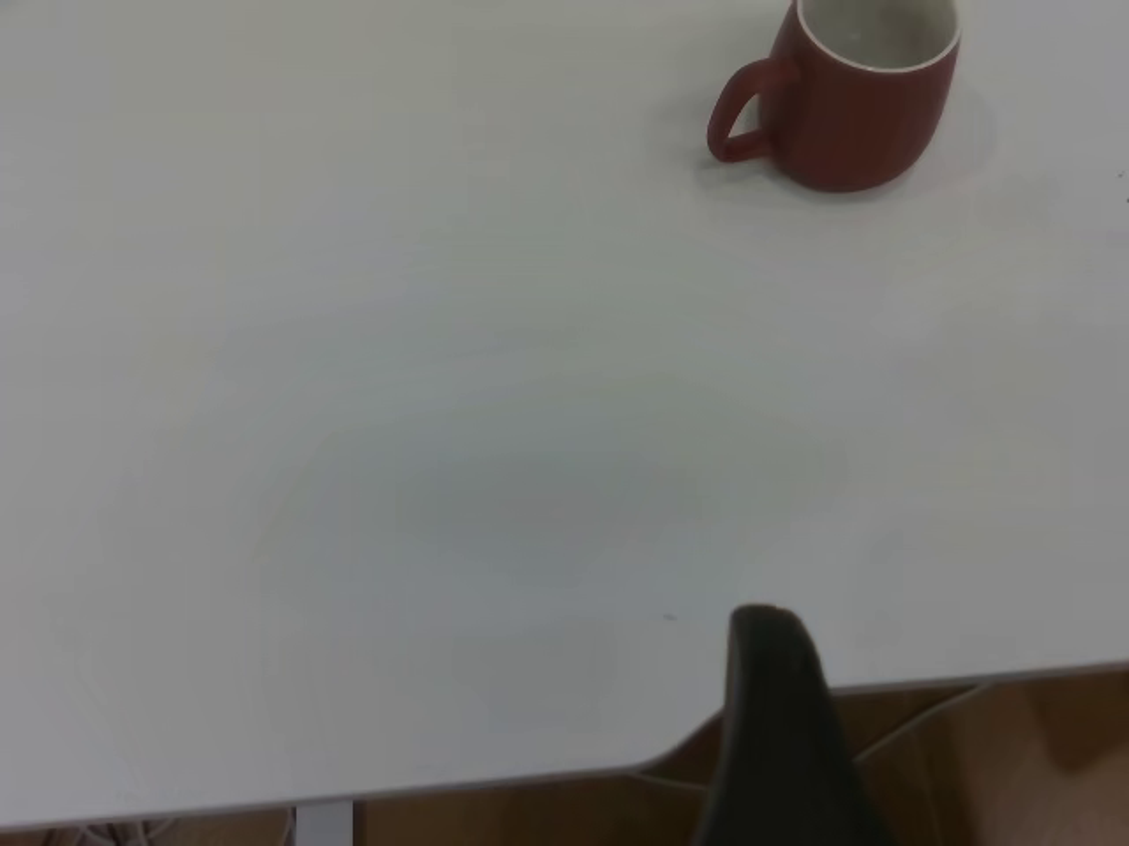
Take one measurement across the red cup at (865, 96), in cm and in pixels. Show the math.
True size ≈ 11.2 cm
Edge pixels: (720, 96), (948, 96)
Apparent size = 948 − 720 = 228 px
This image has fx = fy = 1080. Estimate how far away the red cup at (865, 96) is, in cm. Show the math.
Depth = focal length × true size / apparent size = 1080 × 11.2 / 228 = 53.1 cm
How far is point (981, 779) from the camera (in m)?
1.46
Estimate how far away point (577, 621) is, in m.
0.48
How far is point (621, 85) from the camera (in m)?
0.62
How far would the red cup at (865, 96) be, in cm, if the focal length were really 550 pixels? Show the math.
Depth = focal length × true size / apparent size = 550 × 11.2 / 228 = 27.0 cm
